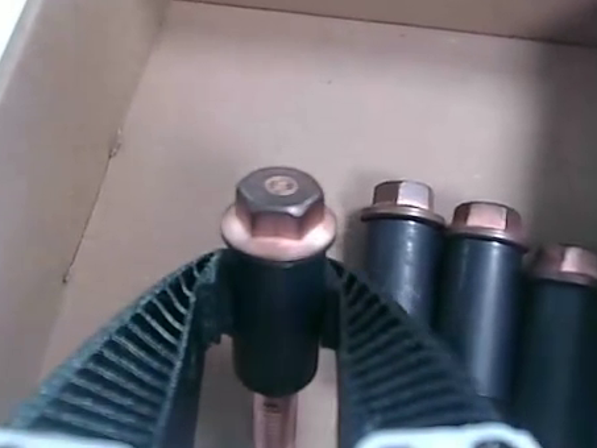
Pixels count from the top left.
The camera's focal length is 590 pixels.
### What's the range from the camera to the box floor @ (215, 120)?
18.0 centimetres

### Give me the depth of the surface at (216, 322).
12.4 centimetres

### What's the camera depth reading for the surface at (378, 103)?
17.2 centimetres

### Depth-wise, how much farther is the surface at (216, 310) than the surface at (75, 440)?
4.2 centimetres

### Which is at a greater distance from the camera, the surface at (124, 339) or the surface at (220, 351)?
The surface at (220, 351)

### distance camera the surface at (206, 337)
11.9 centimetres

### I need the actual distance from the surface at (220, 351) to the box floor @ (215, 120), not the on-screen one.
6.9 centimetres

